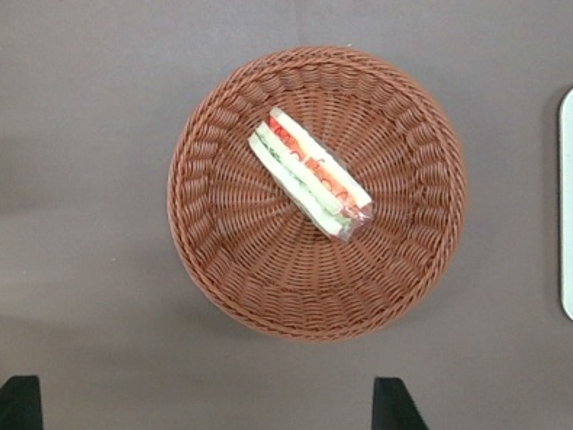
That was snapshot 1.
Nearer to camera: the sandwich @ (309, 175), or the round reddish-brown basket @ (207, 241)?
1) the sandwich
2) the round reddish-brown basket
1)
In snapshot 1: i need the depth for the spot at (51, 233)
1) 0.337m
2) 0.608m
2)
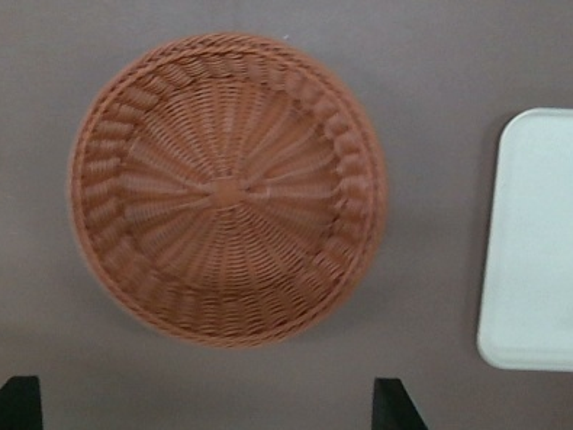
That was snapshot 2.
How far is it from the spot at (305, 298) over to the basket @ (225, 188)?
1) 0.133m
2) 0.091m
1)
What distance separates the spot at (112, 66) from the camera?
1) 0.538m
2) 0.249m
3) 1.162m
1)
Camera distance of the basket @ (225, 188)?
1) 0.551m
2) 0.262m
1)
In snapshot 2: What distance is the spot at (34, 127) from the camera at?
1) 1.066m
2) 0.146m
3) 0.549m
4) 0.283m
3)
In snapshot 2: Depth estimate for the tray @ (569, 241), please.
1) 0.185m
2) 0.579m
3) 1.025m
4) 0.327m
2)
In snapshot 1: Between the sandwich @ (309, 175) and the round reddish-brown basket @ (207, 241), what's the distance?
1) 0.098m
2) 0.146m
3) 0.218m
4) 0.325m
2)
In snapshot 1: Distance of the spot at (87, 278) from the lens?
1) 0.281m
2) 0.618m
2)
